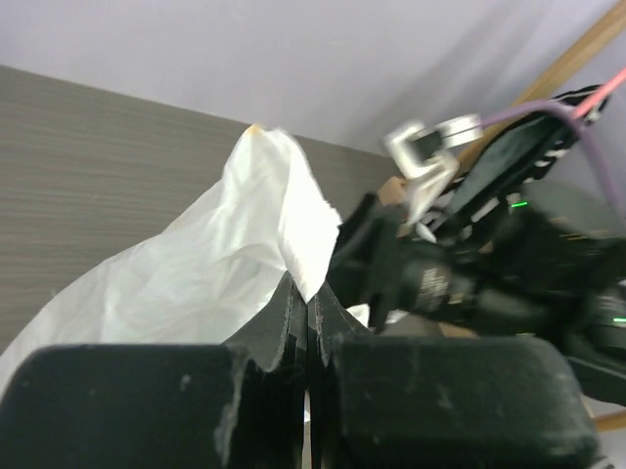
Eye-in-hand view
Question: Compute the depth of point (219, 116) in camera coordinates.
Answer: approximately 28.5 in

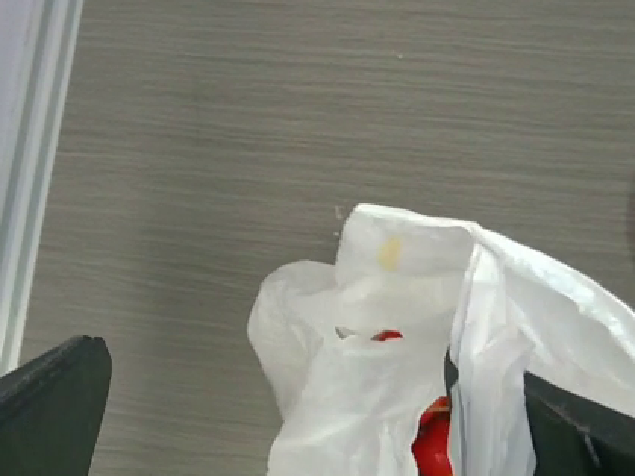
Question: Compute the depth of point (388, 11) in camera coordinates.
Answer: approximately 20.4 in

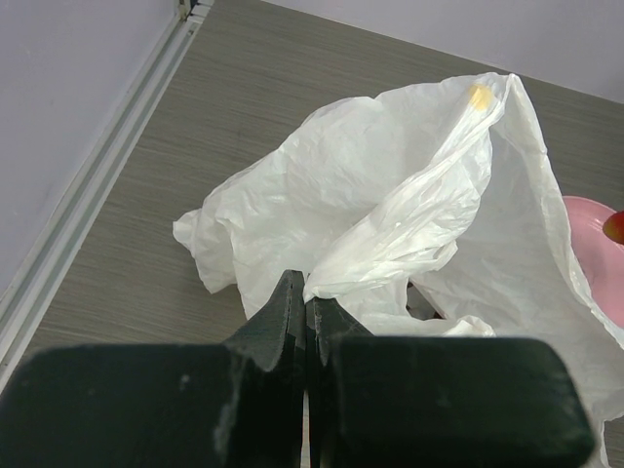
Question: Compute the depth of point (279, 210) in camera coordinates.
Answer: approximately 9.0 in

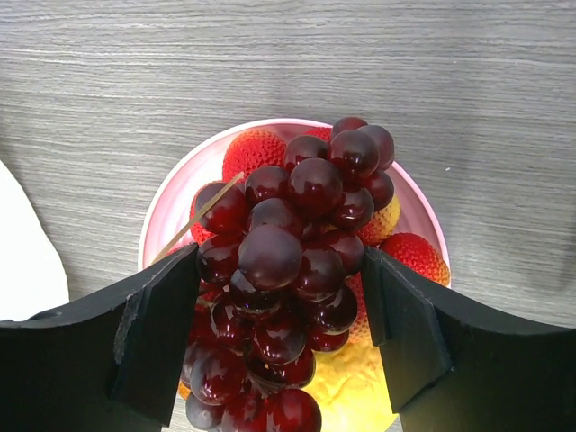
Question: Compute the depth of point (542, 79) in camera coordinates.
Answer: approximately 8.0 in

